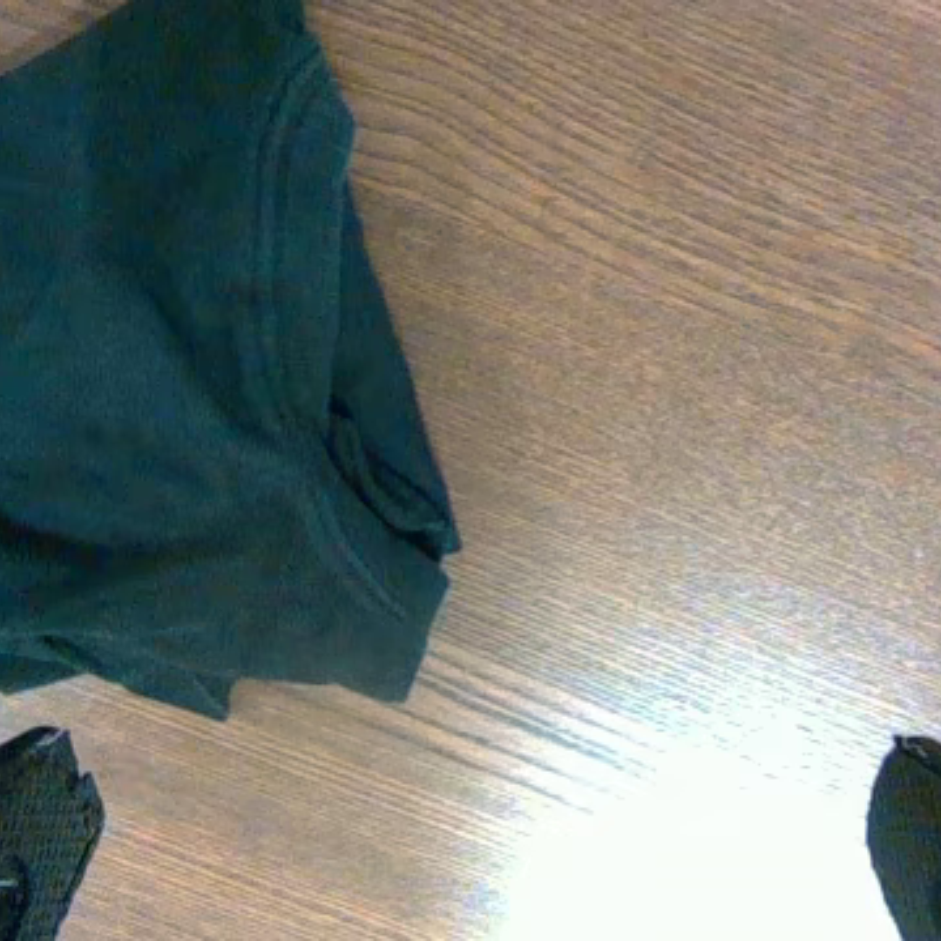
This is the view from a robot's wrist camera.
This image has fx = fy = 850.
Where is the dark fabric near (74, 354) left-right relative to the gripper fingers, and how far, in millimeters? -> Probably 123 millimeters left.
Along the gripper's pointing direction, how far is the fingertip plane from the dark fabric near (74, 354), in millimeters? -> 172 millimeters more.
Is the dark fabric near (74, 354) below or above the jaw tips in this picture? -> In the picture, the dark fabric near (74, 354) is above the jaw tips.
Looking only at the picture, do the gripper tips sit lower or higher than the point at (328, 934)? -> The gripper tips are higher in the picture.
